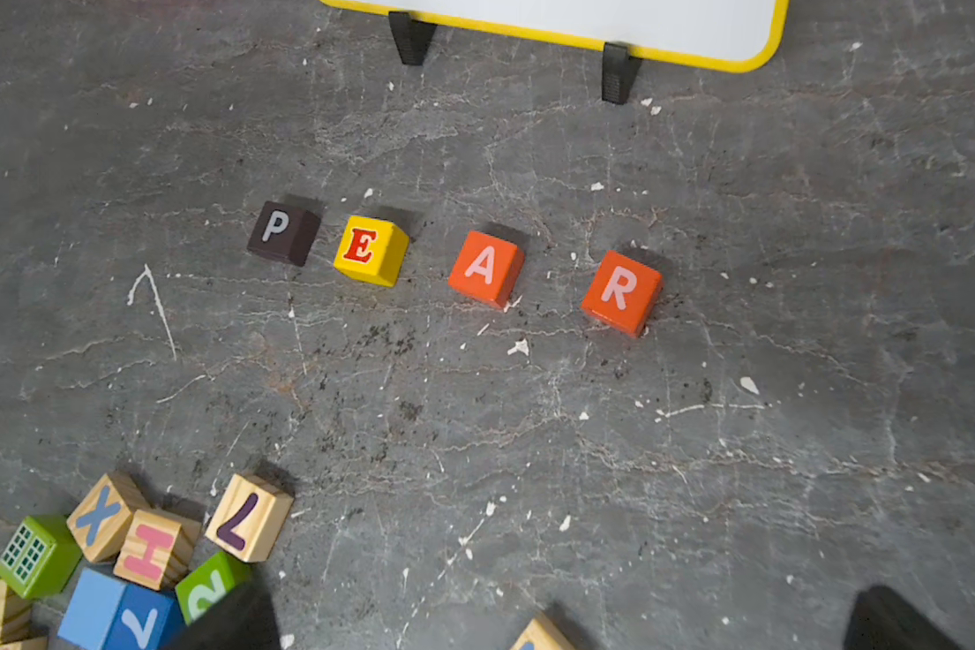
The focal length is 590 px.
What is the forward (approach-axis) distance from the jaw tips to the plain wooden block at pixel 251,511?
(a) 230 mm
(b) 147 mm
(b) 147 mm
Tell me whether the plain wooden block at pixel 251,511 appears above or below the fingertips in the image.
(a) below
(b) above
(b) above
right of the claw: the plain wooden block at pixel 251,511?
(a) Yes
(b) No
(b) No
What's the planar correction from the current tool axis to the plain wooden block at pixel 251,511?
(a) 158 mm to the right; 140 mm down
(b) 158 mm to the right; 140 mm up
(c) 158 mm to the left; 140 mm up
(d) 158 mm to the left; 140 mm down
(d) 158 mm to the left; 140 mm down
